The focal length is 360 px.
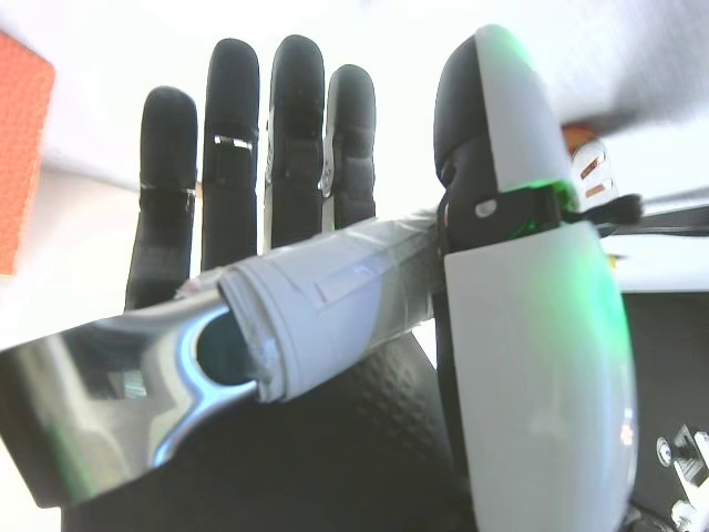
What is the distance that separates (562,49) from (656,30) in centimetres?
3.0

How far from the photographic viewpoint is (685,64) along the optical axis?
0.123 m

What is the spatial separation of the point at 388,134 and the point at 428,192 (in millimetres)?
80

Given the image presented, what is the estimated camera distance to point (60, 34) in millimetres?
138

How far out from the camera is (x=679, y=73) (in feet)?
0.419

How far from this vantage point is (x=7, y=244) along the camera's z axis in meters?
0.140

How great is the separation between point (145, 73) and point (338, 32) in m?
0.097

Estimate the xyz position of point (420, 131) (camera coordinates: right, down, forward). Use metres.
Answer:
(0.034, -0.083, 0.188)

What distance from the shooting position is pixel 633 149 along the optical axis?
0.178m

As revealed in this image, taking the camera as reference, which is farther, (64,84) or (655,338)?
(655,338)

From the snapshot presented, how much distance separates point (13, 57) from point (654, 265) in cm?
57.1

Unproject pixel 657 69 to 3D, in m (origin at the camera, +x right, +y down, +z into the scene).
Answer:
(0.116, -0.083, 0.127)

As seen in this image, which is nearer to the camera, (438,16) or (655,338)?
(438,16)

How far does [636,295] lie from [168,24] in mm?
737

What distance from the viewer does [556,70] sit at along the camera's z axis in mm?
136

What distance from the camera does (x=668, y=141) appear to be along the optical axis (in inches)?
6.64

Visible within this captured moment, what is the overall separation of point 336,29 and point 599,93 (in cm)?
11.3

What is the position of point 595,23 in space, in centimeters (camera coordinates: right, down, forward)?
(8.2, -9.0, 11.4)

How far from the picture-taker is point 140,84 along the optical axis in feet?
0.548

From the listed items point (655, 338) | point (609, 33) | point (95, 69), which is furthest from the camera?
point (655, 338)

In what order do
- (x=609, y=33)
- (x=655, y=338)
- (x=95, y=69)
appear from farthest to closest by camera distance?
(x=655, y=338)
(x=95, y=69)
(x=609, y=33)

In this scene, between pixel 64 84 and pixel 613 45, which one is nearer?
pixel 613 45

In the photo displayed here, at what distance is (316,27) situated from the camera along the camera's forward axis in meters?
0.129
